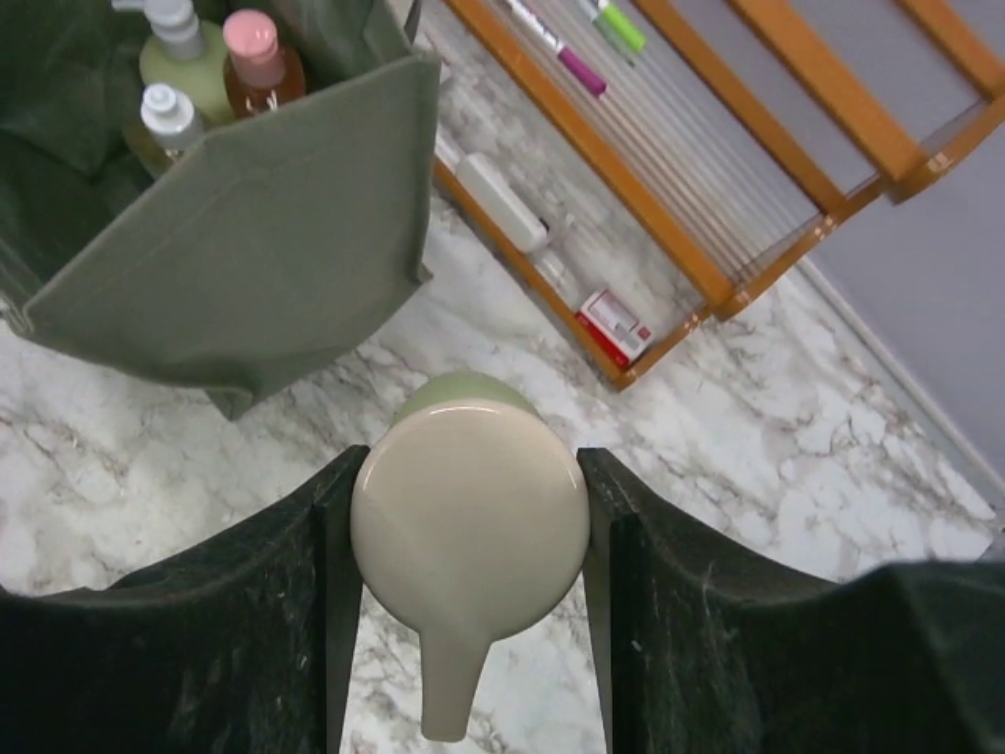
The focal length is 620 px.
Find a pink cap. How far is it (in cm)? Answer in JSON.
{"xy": [248, 30], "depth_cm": 36.3}
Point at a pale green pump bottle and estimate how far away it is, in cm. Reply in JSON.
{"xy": [182, 55], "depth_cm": 42.2}
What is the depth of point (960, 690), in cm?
3.2
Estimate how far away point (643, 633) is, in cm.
8.7
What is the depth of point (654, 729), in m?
0.083
